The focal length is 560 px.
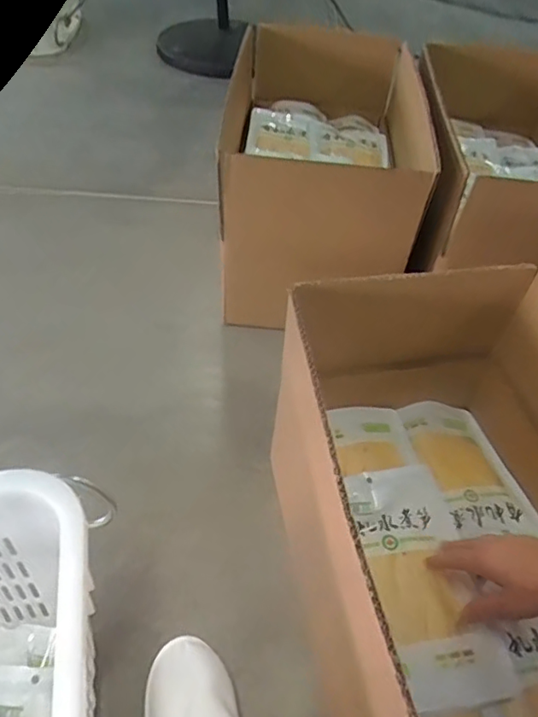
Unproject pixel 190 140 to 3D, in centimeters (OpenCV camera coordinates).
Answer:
(-19.7, -54.4, 139.5)

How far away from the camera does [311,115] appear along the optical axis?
1214 millimetres

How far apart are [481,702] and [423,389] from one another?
382mm

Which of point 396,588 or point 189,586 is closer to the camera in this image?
point 396,588

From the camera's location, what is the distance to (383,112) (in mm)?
1251

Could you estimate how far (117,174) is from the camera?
1.376 metres

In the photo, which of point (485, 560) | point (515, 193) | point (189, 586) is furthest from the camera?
point (515, 193)

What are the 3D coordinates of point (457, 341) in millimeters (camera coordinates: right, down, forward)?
(249, -22, 739)

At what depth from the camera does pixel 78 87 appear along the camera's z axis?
5.657ft

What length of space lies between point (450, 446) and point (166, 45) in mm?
1755

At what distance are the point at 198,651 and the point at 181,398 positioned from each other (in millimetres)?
435

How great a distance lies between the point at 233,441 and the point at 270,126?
0.666 metres

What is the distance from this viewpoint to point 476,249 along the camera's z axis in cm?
119.4

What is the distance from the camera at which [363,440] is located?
29.00 inches

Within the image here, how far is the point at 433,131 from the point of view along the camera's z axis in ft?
2.736

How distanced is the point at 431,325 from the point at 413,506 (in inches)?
8.86

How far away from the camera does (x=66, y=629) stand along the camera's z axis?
1.299ft

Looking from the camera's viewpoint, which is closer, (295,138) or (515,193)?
(515,193)

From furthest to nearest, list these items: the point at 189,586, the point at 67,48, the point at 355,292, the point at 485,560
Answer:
1. the point at 67,48
2. the point at 189,586
3. the point at 355,292
4. the point at 485,560

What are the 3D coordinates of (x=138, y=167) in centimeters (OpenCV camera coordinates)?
(-31.9, -46.8, 137.1)

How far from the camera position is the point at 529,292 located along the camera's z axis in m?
0.635

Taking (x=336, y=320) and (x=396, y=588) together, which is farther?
(x=336, y=320)

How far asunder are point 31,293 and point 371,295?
70.6 cm
